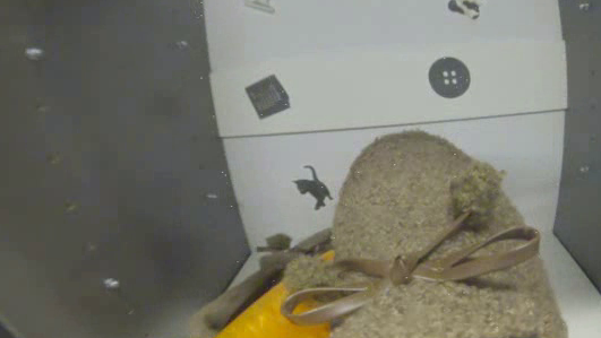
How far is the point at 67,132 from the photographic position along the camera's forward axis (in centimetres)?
17.2

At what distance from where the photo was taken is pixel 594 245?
0.22 metres

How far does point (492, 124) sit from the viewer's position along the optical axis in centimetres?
27.5

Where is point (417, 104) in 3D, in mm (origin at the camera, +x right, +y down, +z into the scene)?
(95, -59, 283)

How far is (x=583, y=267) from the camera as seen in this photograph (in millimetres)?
237

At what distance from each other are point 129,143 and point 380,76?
20.0 centimetres

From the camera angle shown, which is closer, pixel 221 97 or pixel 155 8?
pixel 155 8

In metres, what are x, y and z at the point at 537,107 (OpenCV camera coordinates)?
(0.200, -0.053, 0.259)

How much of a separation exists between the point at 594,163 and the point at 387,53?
0.670ft

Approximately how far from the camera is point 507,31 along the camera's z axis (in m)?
0.24

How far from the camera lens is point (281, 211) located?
35.0 centimetres

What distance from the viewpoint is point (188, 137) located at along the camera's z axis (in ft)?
0.94

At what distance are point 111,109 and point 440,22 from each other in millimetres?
255

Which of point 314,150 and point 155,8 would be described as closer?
point 155,8

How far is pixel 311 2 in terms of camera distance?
271mm

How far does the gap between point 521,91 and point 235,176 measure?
27.3 centimetres

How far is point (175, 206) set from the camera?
0.27 meters

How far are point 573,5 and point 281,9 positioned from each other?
0.827 feet

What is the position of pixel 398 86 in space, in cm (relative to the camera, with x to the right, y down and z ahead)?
(7.9, -7.6, 28.1)

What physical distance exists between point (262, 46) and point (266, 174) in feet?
0.43
